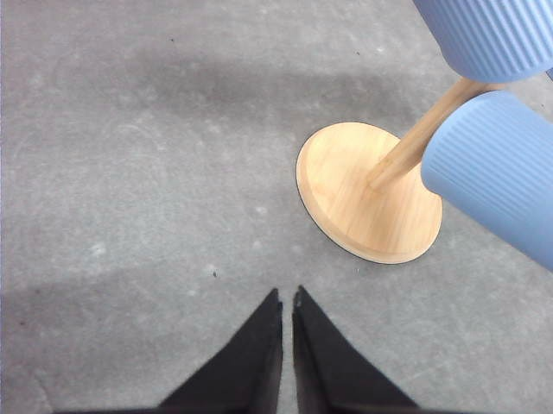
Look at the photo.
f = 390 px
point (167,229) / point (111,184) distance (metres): 0.055
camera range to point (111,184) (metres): 0.299
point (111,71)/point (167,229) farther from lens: point (111,71)
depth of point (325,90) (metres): 0.437
